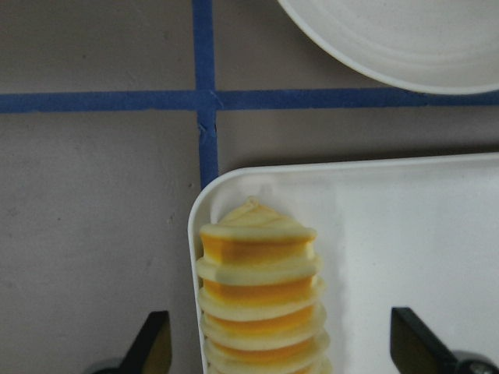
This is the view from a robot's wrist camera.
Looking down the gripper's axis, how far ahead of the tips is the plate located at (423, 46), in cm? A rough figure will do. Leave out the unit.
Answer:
3
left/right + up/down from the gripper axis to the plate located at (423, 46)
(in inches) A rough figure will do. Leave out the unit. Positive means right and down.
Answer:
[+3, -5]
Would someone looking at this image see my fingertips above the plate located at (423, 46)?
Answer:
no
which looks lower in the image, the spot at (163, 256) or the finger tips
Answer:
the finger tips
